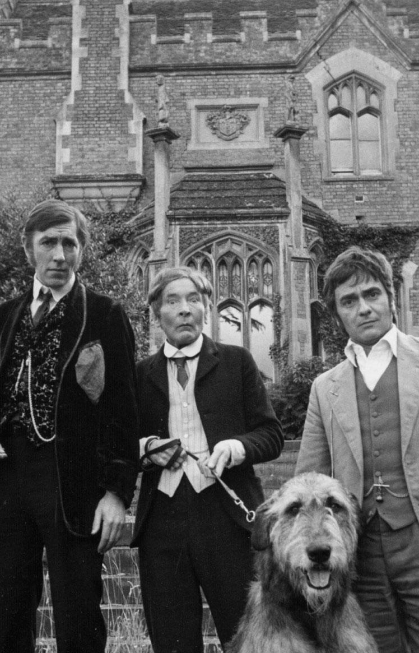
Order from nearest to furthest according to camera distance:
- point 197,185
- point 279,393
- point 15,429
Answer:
1. point 15,429
2. point 279,393
3. point 197,185

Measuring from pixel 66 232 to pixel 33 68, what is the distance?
1782cm

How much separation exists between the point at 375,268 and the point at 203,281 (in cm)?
89

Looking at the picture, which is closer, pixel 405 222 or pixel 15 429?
pixel 15 429

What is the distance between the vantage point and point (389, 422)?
2872mm

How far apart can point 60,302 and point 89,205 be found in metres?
15.6

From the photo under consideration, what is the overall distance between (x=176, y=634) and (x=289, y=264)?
13.6m

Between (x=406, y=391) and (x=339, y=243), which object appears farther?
(x=339, y=243)

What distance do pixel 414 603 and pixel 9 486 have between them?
1.55 metres

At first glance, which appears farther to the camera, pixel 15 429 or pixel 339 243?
pixel 339 243

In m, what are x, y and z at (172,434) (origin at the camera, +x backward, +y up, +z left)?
(-3.54, -0.44, 0.15)

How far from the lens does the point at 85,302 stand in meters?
3.48

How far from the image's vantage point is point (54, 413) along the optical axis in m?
3.31

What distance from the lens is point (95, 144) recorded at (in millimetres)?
19305

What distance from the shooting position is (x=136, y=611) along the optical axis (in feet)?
18.2

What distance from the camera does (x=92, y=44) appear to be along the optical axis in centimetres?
1989

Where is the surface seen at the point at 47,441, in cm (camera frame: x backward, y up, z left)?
(-328, -44, 61)

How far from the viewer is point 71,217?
135 inches

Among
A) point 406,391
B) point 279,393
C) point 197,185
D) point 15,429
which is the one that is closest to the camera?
point 406,391

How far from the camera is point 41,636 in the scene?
18.1ft

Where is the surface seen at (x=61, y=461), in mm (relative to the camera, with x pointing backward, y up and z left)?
(-3218, -500, 550)

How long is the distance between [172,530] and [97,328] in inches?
33.0

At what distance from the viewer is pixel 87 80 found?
19640 millimetres
